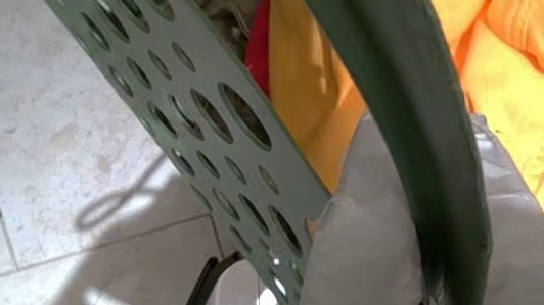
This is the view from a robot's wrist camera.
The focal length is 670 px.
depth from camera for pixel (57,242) 0.764 metres.
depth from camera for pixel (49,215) 0.764 metres.
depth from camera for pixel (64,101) 0.771 metres.
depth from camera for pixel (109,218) 0.767 metres.
